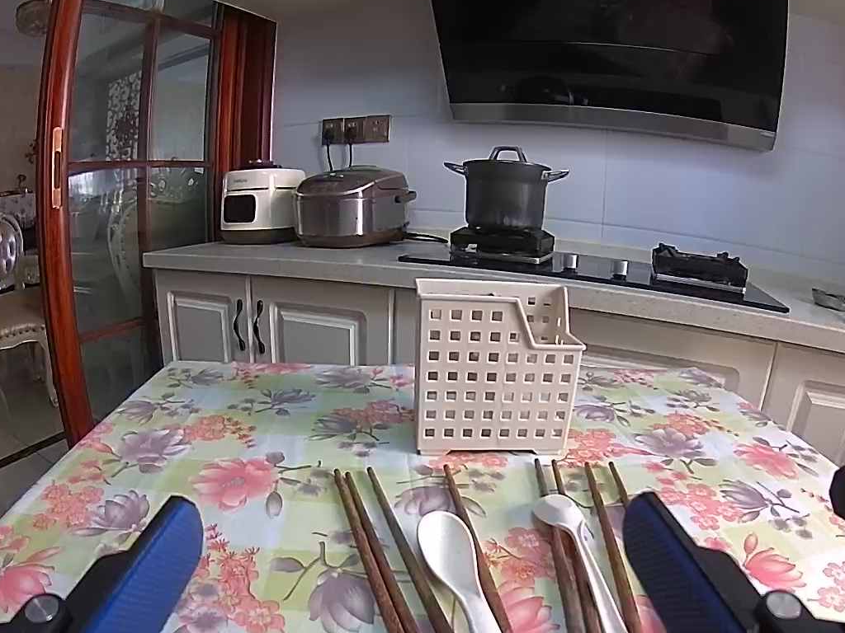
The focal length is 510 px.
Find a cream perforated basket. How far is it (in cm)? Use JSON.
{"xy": [496, 349], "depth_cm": 42.9}
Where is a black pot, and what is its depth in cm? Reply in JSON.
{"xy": [505, 193], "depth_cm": 108.3}
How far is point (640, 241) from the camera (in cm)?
131.2
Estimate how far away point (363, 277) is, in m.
1.012
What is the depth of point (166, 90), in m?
1.374
